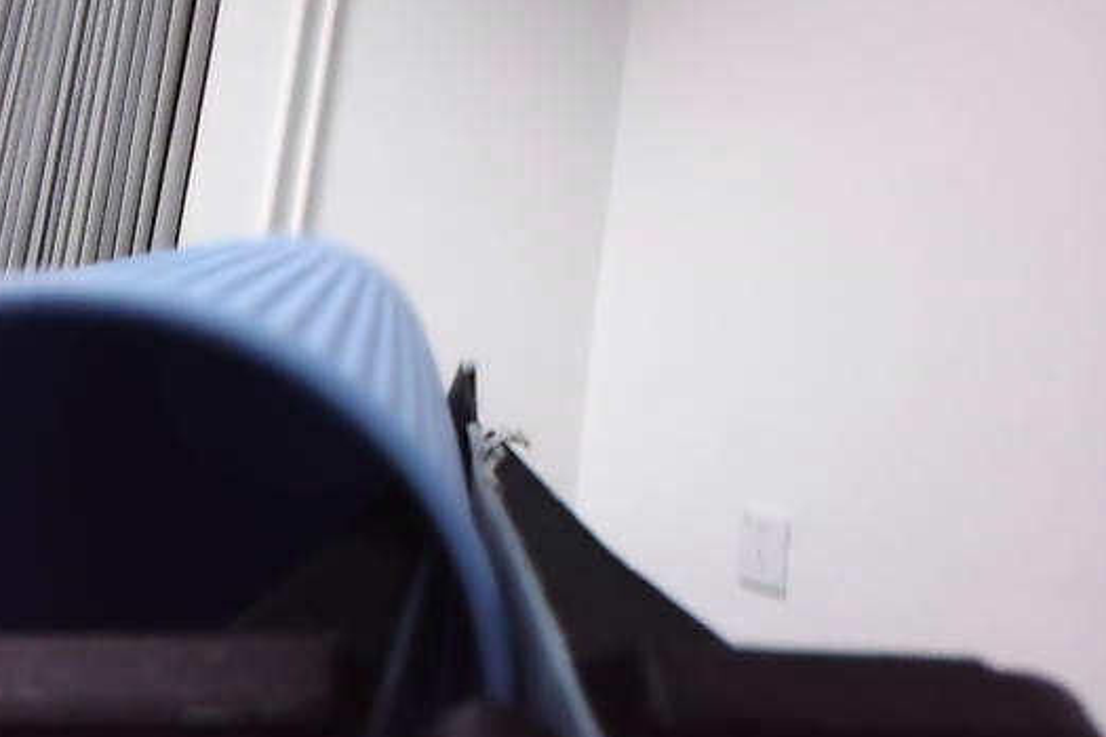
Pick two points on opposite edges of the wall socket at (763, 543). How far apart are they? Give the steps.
Physical span ≈ 10.0 cm
Edges: (761, 591), (765, 516)
Apparent span = sqrt((765 - 761)^2 + (591 - 516)^2) = 75 px
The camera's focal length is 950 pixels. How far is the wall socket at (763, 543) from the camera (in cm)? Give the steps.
Depth = focal length * physical span / apparent span = 950 * 10.0 / 75 = 126.7 cm
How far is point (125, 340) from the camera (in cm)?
16.8
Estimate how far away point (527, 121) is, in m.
1.693
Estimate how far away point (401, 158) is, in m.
1.603
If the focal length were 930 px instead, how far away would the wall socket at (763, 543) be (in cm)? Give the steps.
Depth = focal length * physical span / apparent span = 930 * 10.0 / 75 = 124.0 cm
